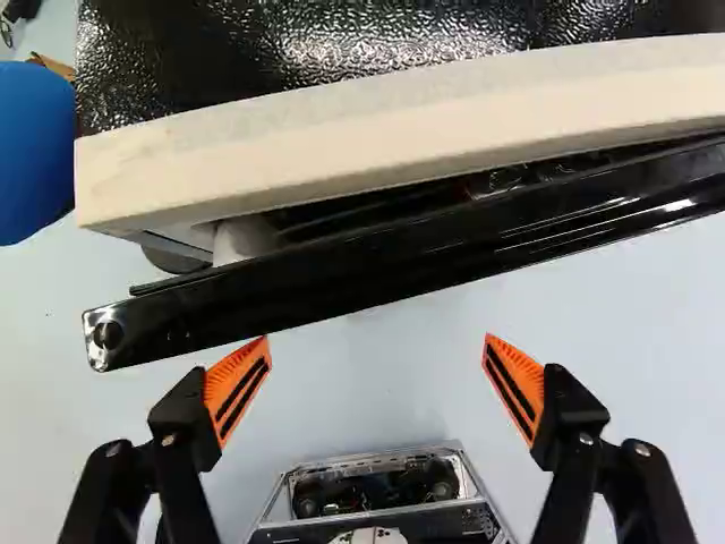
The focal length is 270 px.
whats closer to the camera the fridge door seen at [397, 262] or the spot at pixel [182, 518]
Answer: spot at pixel [182, 518]
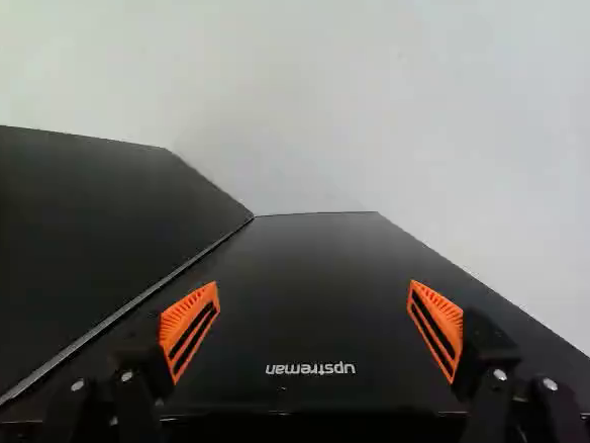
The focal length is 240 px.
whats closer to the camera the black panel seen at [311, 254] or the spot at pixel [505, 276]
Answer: black panel seen at [311, 254]
